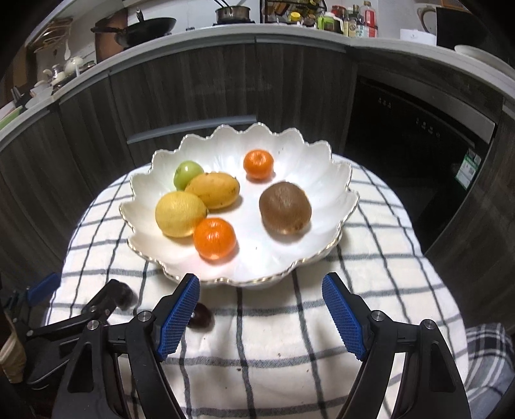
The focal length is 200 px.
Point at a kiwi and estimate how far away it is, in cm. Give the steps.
Location: (285, 207)
Opposite edges: (279, 182), (291, 233)
Span in pixels = √((291 − 279)² + (233 − 182)²) = 52 px
True span ≈ 5.9 cm
Distance from the camera = focal length × true span / span in pixels = 200 × 5.9 / 52 = 22.7 cm
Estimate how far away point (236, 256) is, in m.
0.217
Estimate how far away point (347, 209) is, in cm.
18.7
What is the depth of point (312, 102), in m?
0.693
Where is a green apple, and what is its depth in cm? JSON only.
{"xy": [187, 174], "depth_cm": 26.2}
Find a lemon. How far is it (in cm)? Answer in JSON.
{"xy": [180, 218], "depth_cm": 20.5}
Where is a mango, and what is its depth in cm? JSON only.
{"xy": [214, 190], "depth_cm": 24.2}
